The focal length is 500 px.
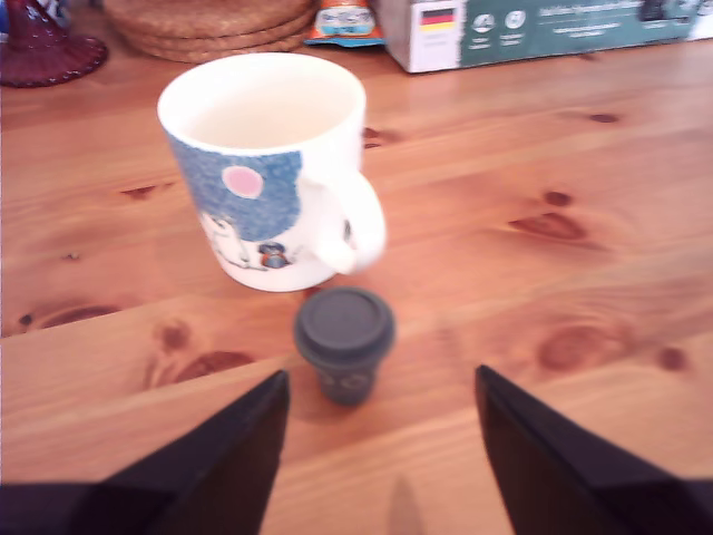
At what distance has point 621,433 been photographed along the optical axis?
19.1 centimetres

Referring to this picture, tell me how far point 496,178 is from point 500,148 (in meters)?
0.034

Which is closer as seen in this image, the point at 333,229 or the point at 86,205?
the point at 333,229

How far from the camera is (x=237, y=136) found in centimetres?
24.6

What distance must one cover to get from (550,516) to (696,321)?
7.23 inches

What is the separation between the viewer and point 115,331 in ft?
0.730

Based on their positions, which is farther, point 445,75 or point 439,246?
point 445,75

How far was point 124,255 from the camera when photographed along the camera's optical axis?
256 mm

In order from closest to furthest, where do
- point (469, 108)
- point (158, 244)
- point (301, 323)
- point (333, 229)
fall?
point (301, 323) < point (333, 229) < point (158, 244) < point (469, 108)

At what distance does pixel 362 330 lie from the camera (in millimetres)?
171

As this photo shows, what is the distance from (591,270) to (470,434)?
113 millimetres

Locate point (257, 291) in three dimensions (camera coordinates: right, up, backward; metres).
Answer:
(-0.049, -0.012, -0.240)

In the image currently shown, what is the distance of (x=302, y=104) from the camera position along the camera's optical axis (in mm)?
242

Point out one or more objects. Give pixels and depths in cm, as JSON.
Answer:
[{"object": "cup", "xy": [267, 166], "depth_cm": 18.1}, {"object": "table", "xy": [579, 166], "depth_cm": 31.4}, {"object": "capsule", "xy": [344, 341], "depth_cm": 16.8}]

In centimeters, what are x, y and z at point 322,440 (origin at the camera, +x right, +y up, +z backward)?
(-1.4, -6.5, -18.8)

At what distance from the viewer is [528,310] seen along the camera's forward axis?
233 mm

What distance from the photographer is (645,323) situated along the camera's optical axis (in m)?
0.228

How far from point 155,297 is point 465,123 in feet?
0.765
